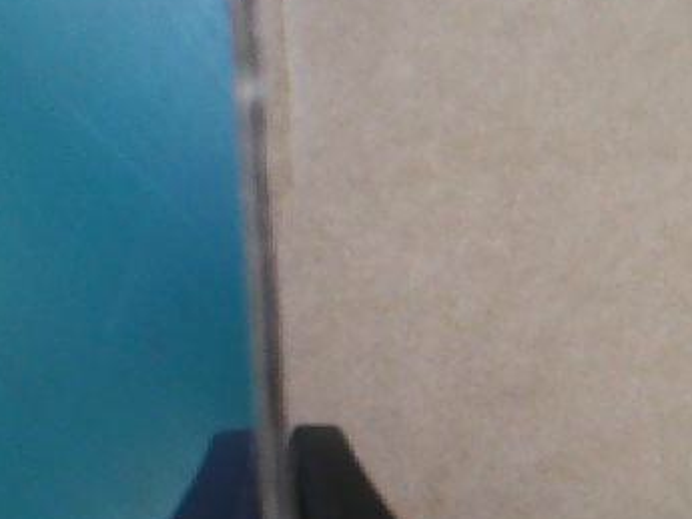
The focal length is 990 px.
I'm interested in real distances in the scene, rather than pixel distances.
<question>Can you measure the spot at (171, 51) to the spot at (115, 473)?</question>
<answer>~120 mm.</answer>
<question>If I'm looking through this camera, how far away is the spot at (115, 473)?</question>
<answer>~278 mm.</answer>
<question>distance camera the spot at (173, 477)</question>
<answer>~276 mm.</answer>
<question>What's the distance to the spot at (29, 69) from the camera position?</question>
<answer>~271 mm.</answer>
